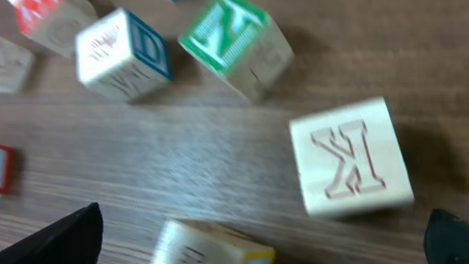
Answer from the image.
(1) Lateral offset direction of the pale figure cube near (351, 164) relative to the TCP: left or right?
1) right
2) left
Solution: 1
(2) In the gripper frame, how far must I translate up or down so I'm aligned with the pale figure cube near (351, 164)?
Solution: Up 1.4 cm.
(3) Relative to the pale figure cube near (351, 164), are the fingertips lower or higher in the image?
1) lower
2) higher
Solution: 1
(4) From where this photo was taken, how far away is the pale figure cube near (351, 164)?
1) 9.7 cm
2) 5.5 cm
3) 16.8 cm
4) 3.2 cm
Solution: 1
